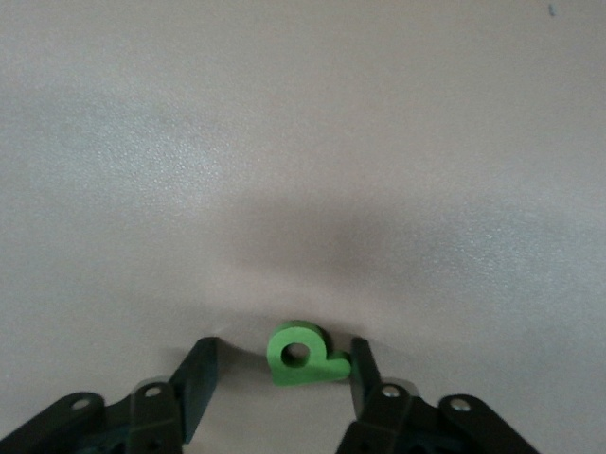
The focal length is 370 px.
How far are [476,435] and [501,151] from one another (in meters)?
0.108

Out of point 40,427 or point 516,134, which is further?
point 516,134

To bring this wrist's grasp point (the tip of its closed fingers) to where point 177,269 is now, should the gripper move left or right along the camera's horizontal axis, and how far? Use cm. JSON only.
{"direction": "left", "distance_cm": 4.3}

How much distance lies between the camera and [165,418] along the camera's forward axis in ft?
0.310

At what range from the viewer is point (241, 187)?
14.9cm

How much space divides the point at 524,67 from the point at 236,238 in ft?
0.444

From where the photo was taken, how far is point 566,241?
0.152m

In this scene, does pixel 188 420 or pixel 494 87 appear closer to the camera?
pixel 188 420

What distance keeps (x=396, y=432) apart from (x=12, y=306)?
15.9cm

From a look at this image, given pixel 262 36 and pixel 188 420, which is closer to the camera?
pixel 188 420

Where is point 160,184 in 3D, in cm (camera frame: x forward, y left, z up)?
(14.9, 5.9, 1.9)

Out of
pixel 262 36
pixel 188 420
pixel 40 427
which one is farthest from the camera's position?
pixel 262 36

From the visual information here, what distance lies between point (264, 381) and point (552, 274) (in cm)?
13.0

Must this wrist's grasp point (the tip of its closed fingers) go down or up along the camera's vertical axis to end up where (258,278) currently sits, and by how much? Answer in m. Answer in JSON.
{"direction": "up", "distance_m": 0.043}

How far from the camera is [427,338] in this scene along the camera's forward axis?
155mm

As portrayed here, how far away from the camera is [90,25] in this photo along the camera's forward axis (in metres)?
0.143

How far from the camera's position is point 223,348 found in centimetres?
15.5

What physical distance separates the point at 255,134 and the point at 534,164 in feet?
0.377

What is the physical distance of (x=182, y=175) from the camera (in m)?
0.148

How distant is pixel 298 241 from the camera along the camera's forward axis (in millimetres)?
151

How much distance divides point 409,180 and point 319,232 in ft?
0.139

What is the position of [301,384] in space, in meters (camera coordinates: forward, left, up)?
(0.156, 0.002, -0.066)

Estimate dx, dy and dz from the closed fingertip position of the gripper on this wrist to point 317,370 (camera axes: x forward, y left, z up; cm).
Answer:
(-1.8, -1.5, 0.6)

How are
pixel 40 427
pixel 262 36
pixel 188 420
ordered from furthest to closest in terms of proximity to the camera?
1. pixel 262 36
2. pixel 188 420
3. pixel 40 427

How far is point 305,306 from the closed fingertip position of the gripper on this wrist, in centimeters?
3.4

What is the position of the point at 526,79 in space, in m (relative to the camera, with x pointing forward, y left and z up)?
(0.147, -0.089, 0.061)

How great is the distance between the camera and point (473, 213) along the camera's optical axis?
5.94 inches
